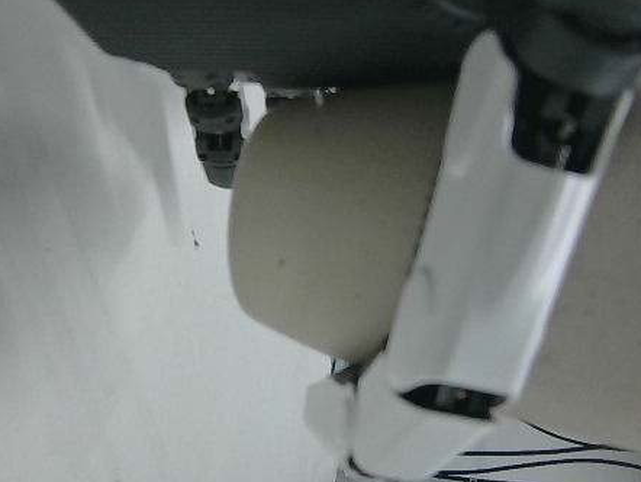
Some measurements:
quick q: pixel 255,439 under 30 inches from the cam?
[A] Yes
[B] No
[A] Yes
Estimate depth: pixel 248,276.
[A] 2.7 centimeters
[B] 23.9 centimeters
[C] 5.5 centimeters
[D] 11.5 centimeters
[D] 11.5 centimeters
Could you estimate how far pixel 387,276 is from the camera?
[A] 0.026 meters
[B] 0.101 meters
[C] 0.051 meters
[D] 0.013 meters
[B] 0.101 meters
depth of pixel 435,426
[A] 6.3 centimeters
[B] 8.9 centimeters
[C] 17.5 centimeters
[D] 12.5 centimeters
[B] 8.9 centimeters
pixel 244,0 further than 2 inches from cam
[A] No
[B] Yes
[B] Yes
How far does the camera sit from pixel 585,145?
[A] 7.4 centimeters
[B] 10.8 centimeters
[A] 7.4 centimeters
